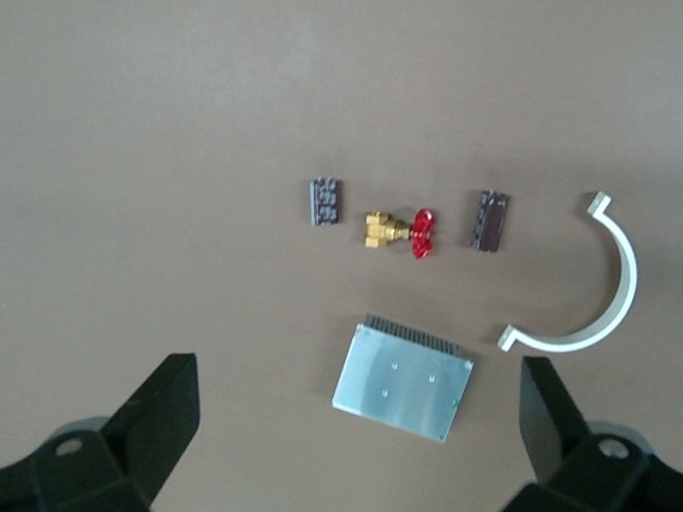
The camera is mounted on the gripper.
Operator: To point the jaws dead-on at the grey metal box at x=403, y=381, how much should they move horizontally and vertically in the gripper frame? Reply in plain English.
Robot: The gripper should go 0.8in to the right and 7.5in down.
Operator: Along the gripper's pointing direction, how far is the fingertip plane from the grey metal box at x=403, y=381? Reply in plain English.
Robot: 15.9in forward.
